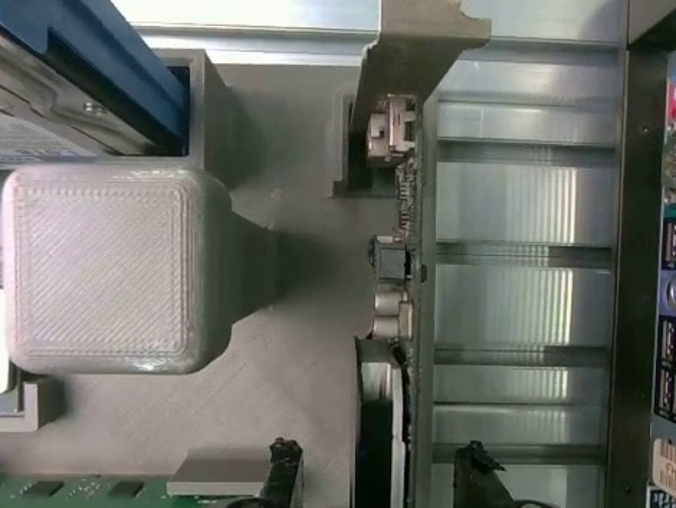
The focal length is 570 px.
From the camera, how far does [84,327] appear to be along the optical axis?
75mm

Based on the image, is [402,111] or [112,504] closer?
[402,111]

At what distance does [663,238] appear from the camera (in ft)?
0.660

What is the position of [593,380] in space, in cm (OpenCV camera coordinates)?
(10.2, 5.1, 22.0)

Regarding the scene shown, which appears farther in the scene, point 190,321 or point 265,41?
point 265,41

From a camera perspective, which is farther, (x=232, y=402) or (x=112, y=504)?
(x=232, y=402)

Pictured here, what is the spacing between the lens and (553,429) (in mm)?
220

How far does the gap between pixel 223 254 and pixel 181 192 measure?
12 mm

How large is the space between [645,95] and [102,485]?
0.244m

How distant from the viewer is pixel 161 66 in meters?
0.158

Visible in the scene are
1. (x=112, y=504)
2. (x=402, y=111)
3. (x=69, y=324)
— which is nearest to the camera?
(x=69, y=324)

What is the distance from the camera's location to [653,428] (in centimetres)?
20.1

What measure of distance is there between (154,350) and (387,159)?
9.9 centimetres

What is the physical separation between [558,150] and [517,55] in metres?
0.041

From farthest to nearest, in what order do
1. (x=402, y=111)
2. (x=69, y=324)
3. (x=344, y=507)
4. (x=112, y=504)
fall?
(x=344, y=507), (x=112, y=504), (x=402, y=111), (x=69, y=324)

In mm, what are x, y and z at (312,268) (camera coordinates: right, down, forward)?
(-9, 6, 215)

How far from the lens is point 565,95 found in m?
0.223

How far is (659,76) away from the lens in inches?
8.03

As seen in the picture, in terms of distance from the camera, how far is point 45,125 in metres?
0.146

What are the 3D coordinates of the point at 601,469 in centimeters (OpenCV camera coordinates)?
(10.3, 8.4, 21.2)

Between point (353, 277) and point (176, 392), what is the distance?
8.0cm

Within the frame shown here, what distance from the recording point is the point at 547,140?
0.223 meters

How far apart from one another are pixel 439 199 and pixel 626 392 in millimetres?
101
